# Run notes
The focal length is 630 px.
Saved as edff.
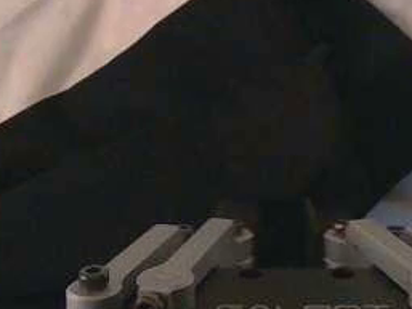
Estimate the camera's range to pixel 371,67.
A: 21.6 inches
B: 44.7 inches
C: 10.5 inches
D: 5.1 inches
C
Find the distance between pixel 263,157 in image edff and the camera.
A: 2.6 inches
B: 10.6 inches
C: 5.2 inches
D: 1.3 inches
B
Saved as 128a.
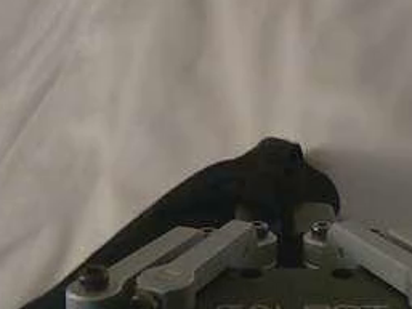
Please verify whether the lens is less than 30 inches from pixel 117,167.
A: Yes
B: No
A
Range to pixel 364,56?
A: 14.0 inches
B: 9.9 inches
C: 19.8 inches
A
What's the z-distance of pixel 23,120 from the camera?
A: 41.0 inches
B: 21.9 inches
B
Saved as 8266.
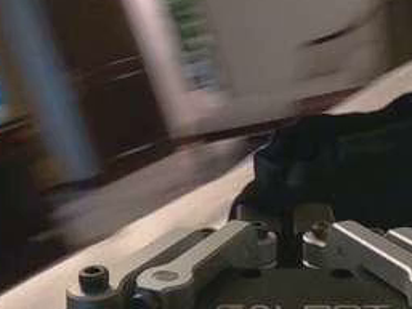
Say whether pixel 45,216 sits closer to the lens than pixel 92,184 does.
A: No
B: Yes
B
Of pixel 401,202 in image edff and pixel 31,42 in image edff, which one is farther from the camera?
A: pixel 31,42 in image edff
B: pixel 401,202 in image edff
A
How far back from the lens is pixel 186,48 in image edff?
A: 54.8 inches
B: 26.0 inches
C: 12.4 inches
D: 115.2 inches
C
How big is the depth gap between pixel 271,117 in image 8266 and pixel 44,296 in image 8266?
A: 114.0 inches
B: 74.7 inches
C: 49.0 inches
A
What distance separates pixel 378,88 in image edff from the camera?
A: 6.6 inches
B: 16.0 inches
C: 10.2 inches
C
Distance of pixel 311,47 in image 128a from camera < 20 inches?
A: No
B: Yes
B
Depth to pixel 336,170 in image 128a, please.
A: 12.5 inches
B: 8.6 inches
A
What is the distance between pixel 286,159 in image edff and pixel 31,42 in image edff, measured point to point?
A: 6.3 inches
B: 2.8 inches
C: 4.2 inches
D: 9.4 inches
D
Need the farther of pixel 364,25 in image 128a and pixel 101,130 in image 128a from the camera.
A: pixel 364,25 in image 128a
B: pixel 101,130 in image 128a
B
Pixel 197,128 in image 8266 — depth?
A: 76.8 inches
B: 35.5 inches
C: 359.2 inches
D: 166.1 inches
D
